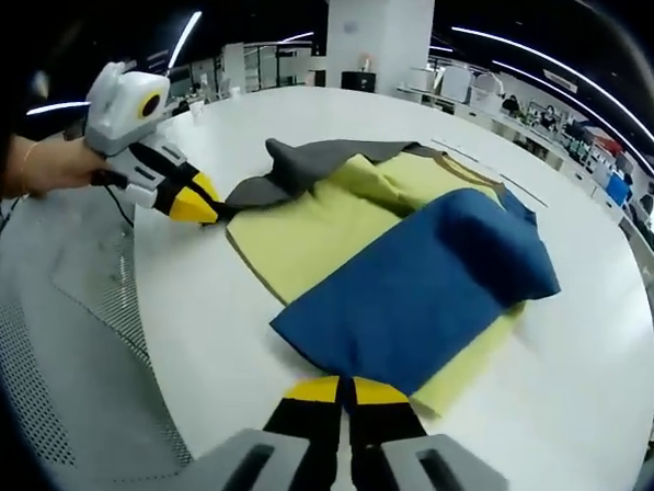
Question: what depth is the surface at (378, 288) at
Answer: 0.145m

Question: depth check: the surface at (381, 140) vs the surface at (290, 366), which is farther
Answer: the surface at (381, 140)

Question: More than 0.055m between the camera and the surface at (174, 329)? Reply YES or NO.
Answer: YES

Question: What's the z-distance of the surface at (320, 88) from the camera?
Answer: 1.260m

